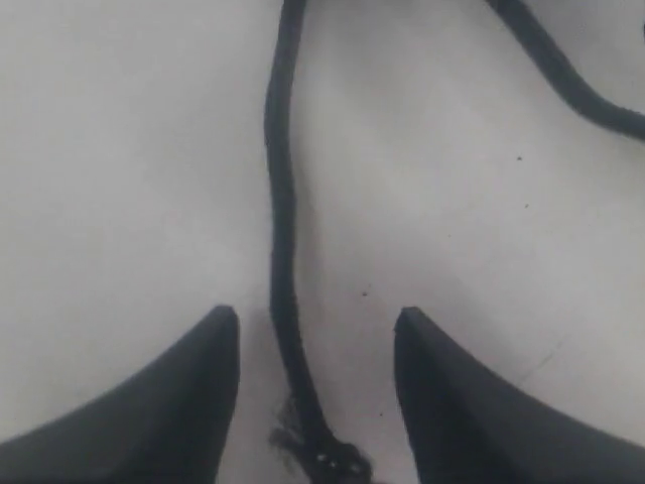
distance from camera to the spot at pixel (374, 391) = 0.143 meters.
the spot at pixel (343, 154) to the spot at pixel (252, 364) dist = 0.069 meters.
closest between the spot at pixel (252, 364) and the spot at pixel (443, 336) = The spot at pixel (443, 336).
